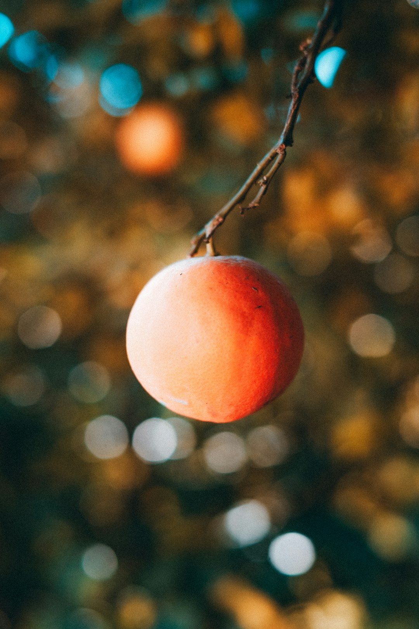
### What distance separates the orange fruit at x=214, y=337 from the camera, in cm? Number only.
20.0

### How far off is the spot at pixel x=227, y=270 from whoever took this picture, in cm? Number only.
20.9

### Are the camera and the spot at pixel x=243, y=350 separated by more than 50 centimeters?
no

### What distance separates the spot at pixel x=151, y=338 from the camera, in cm? Number only.
20.8

### What's the distance to the spot at pixel x=200, y=359 from the camera position, in cm? Number only.
20.1

### How far is the orange fruit at x=214, y=337 located from the spot at pixel x=151, y=338, in cm? Number only.
2.6

### Measure the straight-line distance from the spot at pixel x=227, y=270 to the spot at pixel x=200, y=359. (Unit: cm) Number only.
3.7

